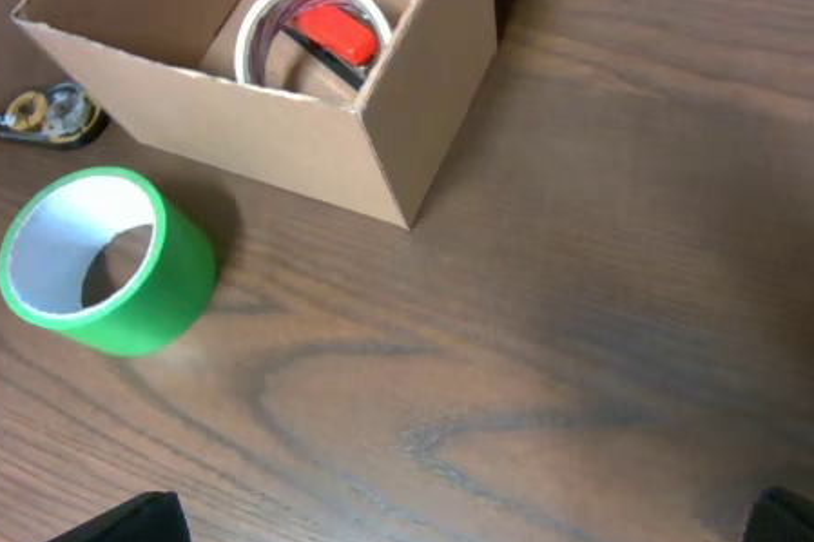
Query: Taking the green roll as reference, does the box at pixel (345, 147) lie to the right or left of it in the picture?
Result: right
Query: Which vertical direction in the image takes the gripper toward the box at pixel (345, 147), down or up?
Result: up
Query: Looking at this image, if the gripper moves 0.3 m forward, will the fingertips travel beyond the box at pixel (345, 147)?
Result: yep
